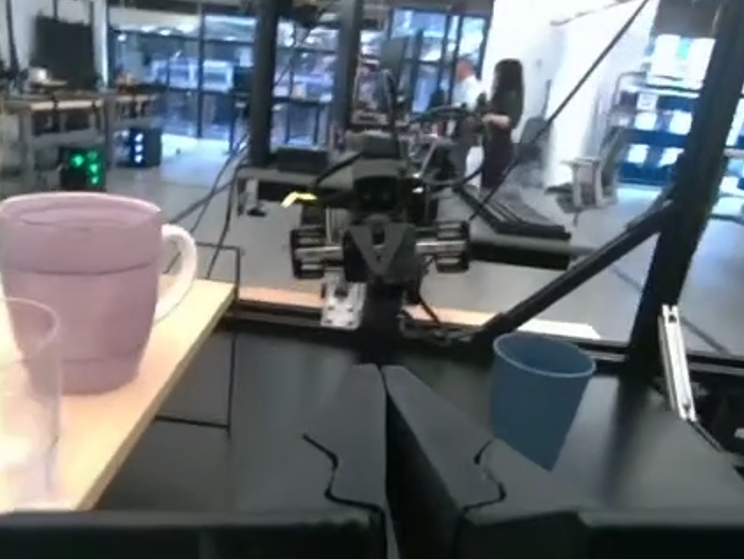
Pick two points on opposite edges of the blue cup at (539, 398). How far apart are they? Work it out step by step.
Physical span ≈ 7.9 cm
Edge pixels: (491, 378), (577, 414)
Span in pixels = sqrt((577 - 491)^2 + (414 - 378)^2) = 93 px
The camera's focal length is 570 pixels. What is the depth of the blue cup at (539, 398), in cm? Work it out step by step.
Depth = focal length * physical span / span in pixels = 570 * 7.9 / 93 = 48.4 cm
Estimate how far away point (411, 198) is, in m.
0.606
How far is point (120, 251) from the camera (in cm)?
29.6
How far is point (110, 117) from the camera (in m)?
4.935
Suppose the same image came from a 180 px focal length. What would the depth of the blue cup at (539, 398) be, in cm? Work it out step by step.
Depth = focal length * physical span / span in pixels = 180 * 7.9 / 93 = 15.3 cm
